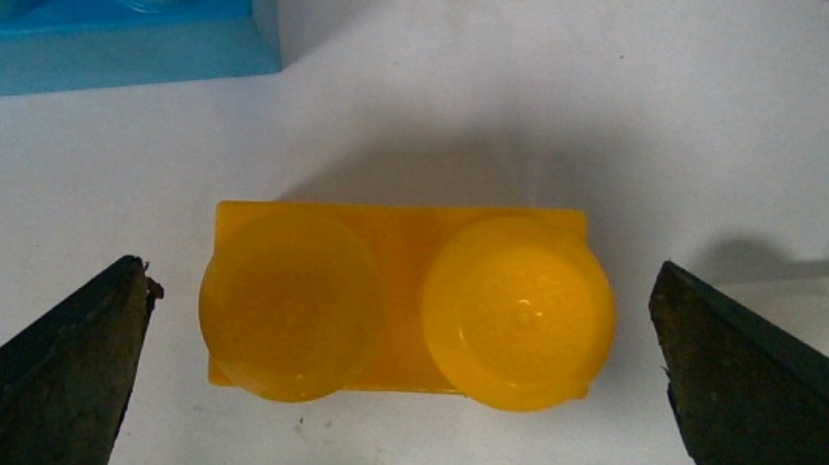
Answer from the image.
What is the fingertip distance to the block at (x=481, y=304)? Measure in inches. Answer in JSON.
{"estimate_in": 0.8}
